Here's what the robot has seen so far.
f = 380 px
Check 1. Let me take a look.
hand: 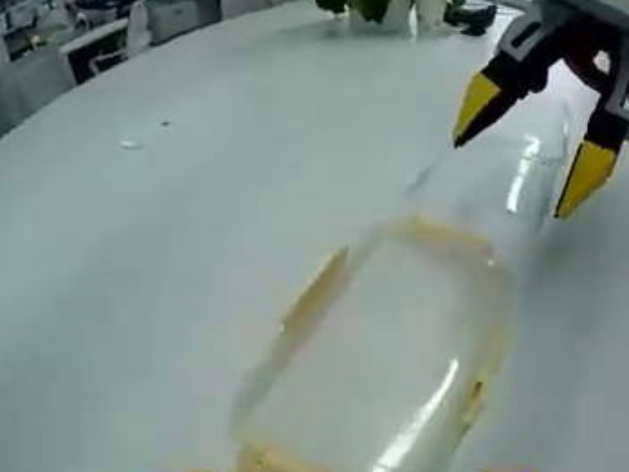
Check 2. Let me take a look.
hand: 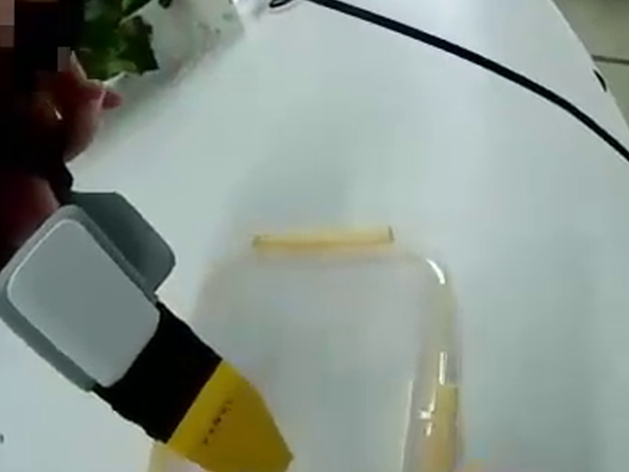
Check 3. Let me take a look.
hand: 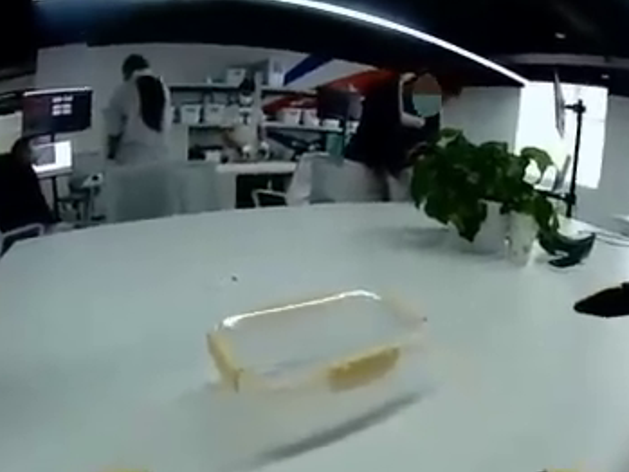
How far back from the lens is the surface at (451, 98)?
6618mm

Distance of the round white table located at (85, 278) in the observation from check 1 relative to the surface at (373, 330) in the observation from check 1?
233mm

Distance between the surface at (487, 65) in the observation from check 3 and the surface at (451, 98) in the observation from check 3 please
1175mm

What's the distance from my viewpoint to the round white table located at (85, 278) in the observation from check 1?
273mm

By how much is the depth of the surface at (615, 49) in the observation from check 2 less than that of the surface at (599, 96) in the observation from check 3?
3305mm

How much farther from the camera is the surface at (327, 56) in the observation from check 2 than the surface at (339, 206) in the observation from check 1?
97mm

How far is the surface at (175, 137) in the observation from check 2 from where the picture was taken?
423mm

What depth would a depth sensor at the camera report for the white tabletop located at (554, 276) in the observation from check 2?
184mm

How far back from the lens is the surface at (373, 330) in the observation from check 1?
212mm

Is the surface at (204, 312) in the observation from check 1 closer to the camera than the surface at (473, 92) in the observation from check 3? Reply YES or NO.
YES

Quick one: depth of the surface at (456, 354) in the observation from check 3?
406mm

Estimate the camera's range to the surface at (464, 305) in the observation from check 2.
196mm

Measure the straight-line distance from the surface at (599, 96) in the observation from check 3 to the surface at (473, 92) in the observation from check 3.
2331mm

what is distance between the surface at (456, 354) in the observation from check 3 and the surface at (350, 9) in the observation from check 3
5247mm

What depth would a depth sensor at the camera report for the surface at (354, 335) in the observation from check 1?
211mm

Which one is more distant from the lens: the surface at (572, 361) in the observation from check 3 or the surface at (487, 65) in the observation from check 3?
The surface at (487, 65) in the observation from check 3

